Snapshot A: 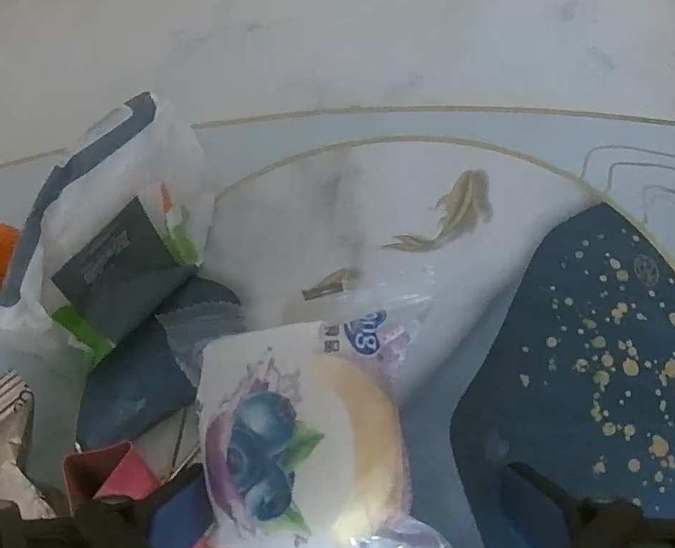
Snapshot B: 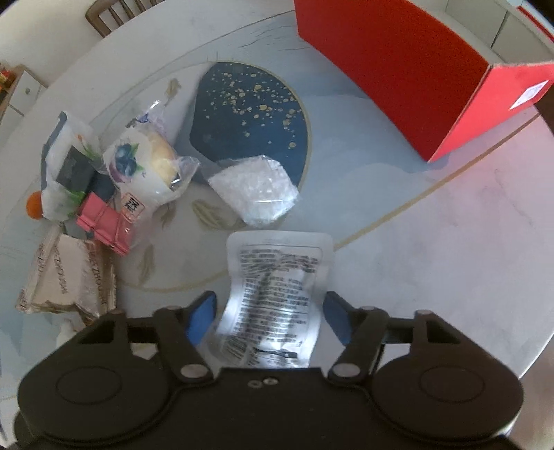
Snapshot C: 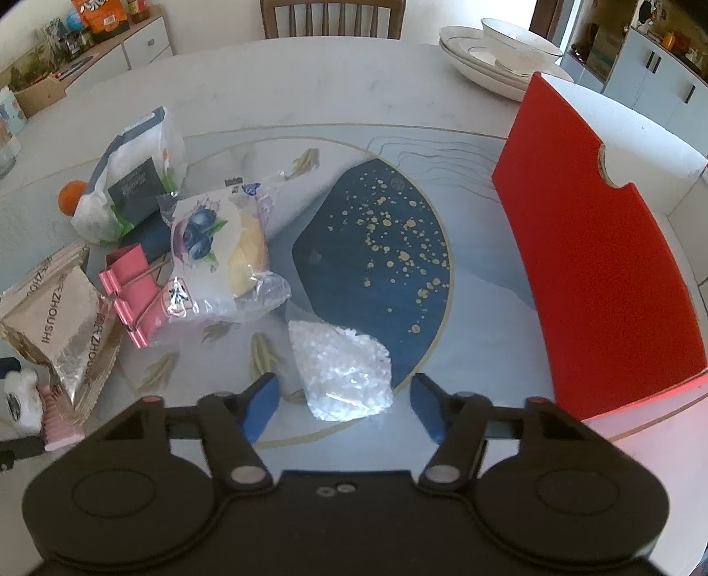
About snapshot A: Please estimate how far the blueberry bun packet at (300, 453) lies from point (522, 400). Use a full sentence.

Between the blueberry bun packet at (300, 453) and point (522, 400), the distance is 3.2in.

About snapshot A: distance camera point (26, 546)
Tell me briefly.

Looking through the camera, point (26, 546) is about 2.6in away.

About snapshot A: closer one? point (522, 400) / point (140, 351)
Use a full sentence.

When point (522, 400) and point (140, 351) are compared by distance to the camera, the closer is point (522, 400).

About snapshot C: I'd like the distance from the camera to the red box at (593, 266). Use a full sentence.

Along the camera's viewing axis, the red box at (593, 266) is 5.1in out.

